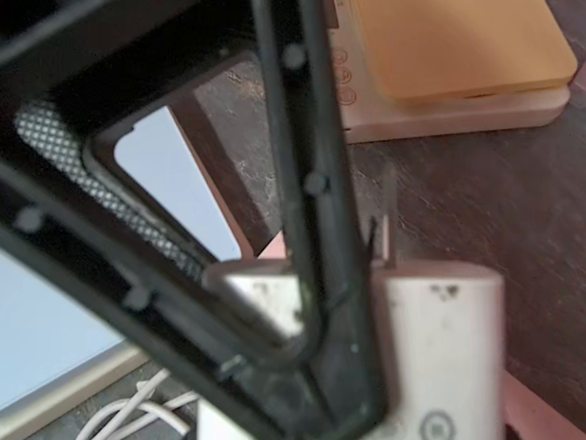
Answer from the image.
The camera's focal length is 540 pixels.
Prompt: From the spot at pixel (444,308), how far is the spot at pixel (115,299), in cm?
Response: 4.5

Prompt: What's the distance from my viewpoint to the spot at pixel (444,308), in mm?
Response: 79

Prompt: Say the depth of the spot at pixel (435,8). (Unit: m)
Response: 0.318

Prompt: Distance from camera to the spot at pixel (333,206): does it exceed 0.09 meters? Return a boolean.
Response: false

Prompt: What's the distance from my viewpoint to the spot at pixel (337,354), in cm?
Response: 7.1

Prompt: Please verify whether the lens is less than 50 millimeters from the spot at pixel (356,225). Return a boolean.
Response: false

